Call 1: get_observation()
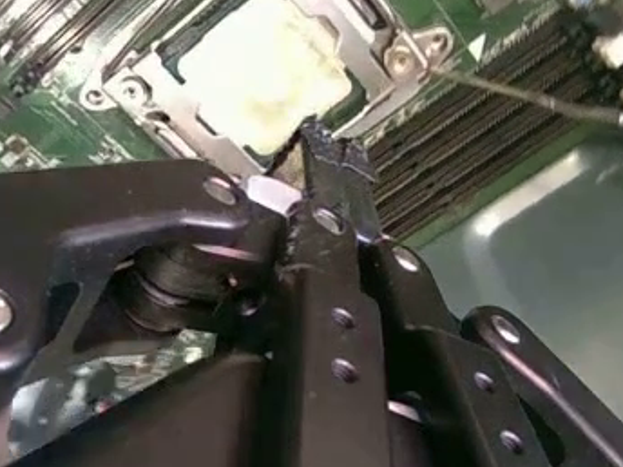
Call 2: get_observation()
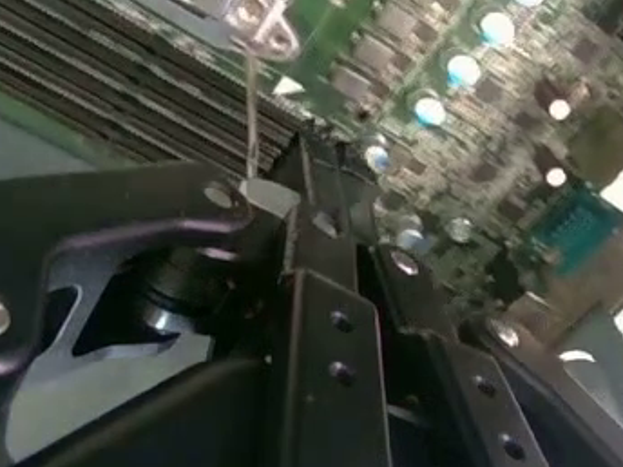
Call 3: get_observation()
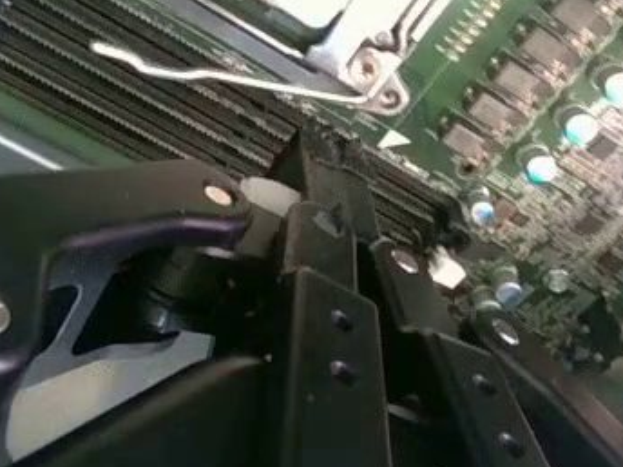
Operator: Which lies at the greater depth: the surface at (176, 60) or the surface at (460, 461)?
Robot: the surface at (176, 60)
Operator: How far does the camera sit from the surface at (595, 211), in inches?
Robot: 8.5 inches
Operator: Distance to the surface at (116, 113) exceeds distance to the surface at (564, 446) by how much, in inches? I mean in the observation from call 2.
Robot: 4.1 inches
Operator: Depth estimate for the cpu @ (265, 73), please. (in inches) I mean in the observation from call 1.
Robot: 8.5 inches
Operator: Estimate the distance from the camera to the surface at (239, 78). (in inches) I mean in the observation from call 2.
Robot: 8.0 inches
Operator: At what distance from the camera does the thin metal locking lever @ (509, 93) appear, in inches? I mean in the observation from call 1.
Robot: 9.3 inches
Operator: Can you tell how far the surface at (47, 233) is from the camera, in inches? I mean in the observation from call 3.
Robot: 3.3 inches
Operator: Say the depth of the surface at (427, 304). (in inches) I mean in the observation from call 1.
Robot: 4.6 inches
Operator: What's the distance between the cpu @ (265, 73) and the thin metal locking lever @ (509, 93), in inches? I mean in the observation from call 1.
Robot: 3.2 inches
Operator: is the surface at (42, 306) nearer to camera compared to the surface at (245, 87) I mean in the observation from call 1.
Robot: yep
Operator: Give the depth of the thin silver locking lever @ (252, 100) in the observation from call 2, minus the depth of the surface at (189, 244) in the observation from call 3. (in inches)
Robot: 4.0 inches
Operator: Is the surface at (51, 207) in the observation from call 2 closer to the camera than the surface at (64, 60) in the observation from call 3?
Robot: yep
